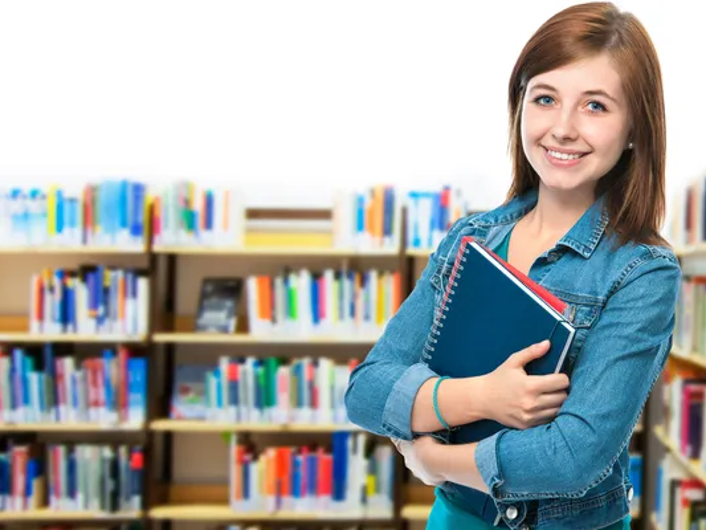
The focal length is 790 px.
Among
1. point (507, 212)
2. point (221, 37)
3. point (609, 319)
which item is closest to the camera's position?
point (609, 319)

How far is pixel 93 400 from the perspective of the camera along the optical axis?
140 inches

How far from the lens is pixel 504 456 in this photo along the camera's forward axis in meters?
0.88

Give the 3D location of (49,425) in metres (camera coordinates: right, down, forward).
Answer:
(-1.34, 0.71, 3.51)

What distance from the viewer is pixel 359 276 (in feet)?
11.6

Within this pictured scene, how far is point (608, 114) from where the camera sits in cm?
93

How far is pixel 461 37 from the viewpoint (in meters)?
3.90

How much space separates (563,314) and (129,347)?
3081 mm

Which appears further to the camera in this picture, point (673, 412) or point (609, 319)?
point (673, 412)

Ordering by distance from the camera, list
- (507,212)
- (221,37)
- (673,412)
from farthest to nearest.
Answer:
1. (221,37)
2. (673,412)
3. (507,212)

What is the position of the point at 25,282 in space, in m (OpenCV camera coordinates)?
(-1.64, 0.09, 4.00)

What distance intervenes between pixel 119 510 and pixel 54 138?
183 cm

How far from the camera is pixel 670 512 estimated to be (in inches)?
124

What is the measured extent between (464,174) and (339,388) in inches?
48.5

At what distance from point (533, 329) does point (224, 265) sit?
3210mm

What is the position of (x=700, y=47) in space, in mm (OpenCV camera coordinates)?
(1640, -1030, 3722)

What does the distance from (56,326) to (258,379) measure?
3.04 feet

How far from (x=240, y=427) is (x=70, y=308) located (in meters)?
0.92

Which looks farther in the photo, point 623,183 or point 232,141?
point 232,141

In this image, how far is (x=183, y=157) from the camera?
13.0ft

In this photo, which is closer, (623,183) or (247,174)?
(623,183)

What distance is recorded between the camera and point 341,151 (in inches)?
156

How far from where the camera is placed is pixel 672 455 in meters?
3.32
